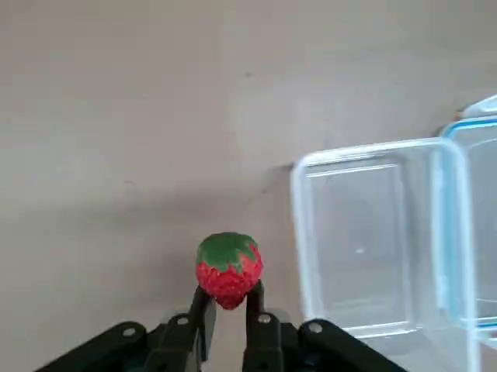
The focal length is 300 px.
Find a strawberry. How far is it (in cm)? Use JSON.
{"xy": [228, 270], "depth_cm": 13.3}
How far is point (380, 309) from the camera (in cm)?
29.9
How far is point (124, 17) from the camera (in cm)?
28.0
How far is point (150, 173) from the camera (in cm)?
29.3
